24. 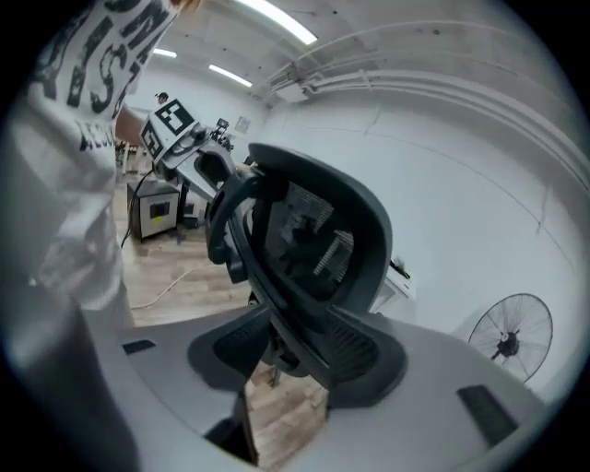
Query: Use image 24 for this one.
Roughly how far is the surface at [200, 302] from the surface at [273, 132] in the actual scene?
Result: 470.2 centimetres
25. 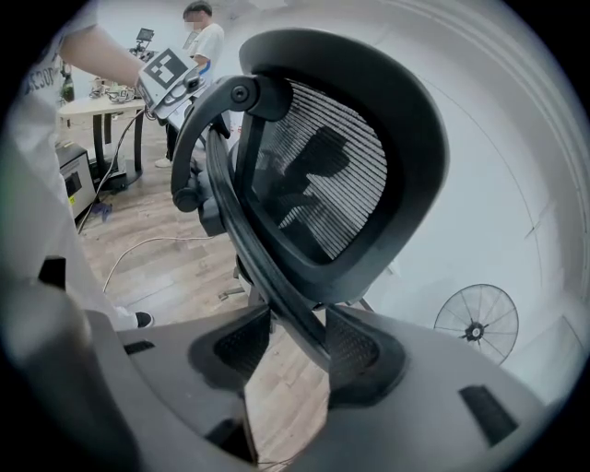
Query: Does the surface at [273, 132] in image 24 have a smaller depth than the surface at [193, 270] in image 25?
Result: no
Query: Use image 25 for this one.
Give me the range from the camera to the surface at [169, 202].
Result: 99.9 centimetres
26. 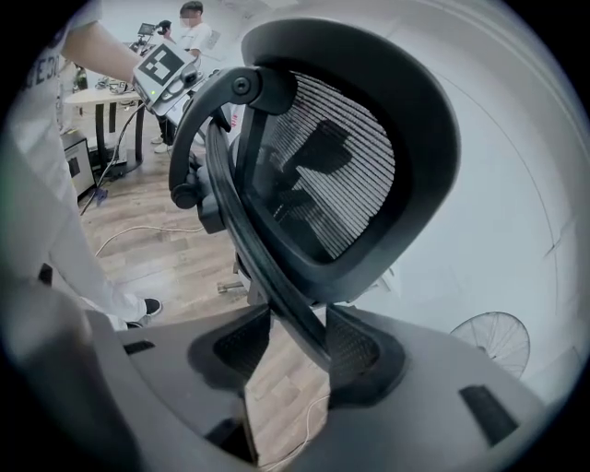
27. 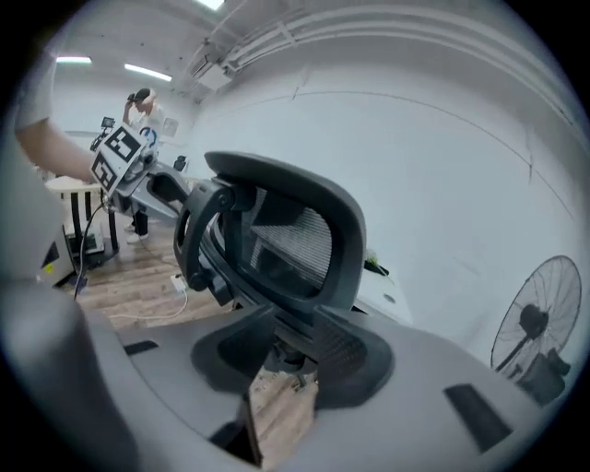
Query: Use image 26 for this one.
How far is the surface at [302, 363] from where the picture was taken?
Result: 90.0 centimetres
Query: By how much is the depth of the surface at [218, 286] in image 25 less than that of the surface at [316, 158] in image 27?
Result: 31.5 centimetres
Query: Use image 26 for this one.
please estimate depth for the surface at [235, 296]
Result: 91.5 centimetres
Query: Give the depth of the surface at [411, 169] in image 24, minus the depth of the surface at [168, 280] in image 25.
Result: 60.2 centimetres
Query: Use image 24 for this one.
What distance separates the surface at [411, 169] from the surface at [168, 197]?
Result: 265.8 centimetres
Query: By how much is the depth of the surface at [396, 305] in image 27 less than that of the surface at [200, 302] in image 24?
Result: 36.6 centimetres
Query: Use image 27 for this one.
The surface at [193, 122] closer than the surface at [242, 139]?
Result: no
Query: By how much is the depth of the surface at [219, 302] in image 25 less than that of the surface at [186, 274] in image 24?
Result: 18.0 centimetres
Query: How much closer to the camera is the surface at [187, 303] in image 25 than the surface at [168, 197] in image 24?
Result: 32.0 centimetres
